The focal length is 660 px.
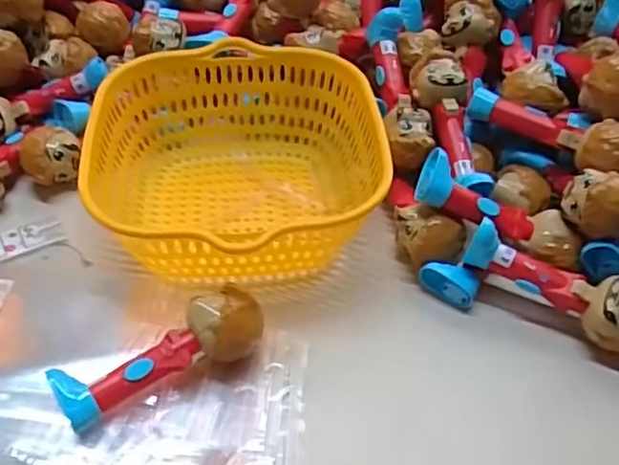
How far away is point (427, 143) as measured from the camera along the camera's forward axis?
0.470 meters

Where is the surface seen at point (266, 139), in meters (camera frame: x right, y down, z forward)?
(-0.035, -0.077, 0.541)

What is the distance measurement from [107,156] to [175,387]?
0.548 feet

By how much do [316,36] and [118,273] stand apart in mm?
236

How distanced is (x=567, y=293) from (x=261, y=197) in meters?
0.227

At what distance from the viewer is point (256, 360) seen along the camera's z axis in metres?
0.407

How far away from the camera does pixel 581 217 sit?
16.53 inches

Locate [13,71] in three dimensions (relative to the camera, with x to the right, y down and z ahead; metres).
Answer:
(-0.239, -0.130, 0.533)

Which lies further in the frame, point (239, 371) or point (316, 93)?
point (316, 93)

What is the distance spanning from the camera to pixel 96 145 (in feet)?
1.412

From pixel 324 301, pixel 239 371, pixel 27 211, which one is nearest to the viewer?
pixel 239 371

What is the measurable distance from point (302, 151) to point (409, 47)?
11.9 centimetres

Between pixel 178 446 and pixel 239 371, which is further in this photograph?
pixel 239 371

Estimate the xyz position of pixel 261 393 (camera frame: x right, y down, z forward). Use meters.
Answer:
(-0.029, 0.096, 0.391)

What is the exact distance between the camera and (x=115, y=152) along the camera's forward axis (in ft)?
1.530

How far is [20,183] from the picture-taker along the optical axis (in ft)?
1.682

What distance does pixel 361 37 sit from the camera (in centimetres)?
53.8

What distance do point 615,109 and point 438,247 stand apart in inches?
6.04

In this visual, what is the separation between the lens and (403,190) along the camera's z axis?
1.550 ft

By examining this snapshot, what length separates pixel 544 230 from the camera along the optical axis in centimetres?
43.9

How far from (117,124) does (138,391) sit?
0.653ft

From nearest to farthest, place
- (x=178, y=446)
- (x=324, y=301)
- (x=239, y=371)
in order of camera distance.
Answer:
1. (x=178, y=446)
2. (x=239, y=371)
3. (x=324, y=301)

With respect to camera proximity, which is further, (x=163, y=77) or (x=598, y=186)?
(x=163, y=77)
